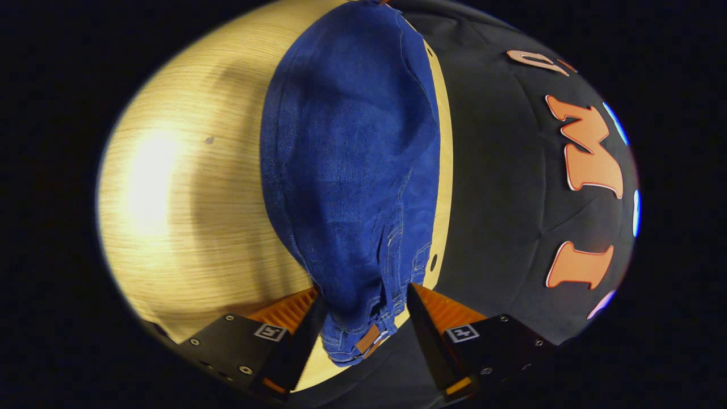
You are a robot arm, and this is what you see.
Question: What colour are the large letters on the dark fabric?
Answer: Orange

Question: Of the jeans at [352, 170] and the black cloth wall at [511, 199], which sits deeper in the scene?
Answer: black cloth wall

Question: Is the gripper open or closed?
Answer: It is open.

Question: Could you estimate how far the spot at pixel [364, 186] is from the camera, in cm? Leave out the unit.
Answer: 12.6

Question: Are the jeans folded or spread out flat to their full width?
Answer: The jeans are folded.

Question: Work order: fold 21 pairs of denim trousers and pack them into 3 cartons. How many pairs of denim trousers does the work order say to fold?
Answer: The work order says to fold 21 pairs.

